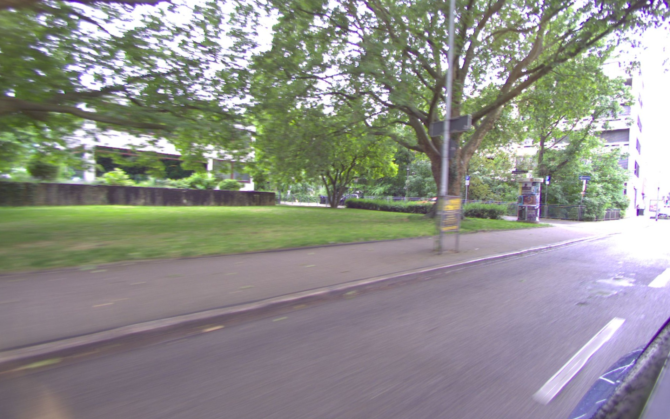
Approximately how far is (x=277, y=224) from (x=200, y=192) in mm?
15846

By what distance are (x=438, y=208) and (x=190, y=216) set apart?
10.9 meters

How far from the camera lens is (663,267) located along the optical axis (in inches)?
337

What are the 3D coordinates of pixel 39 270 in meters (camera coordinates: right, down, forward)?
(-4.70, 0.93, 5.49)

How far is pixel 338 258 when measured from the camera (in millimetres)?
7910

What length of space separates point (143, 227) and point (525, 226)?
17798 mm

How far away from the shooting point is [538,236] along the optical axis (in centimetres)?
1448

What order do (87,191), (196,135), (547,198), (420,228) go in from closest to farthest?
(420,228) → (196,135) → (87,191) → (547,198)

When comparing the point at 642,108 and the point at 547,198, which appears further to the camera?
the point at 642,108

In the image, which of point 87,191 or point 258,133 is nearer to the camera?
point 258,133

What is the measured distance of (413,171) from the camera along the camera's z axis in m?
44.1

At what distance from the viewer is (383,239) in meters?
11.0

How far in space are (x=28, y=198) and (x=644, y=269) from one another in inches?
1037

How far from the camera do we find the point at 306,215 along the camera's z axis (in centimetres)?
1871

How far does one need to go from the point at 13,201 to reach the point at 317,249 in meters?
19.3

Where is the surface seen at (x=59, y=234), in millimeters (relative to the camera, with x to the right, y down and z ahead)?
(-7064, 613, 8834)

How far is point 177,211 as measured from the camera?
17.8 m

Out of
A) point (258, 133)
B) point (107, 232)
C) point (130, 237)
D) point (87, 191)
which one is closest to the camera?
point (130, 237)

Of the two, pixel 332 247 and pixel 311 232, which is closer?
pixel 332 247

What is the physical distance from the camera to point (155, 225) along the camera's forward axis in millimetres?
11996

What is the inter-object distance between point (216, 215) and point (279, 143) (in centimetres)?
547

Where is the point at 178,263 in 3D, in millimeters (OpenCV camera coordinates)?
(-2987, 987, 6619)

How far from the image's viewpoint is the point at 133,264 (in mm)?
6259
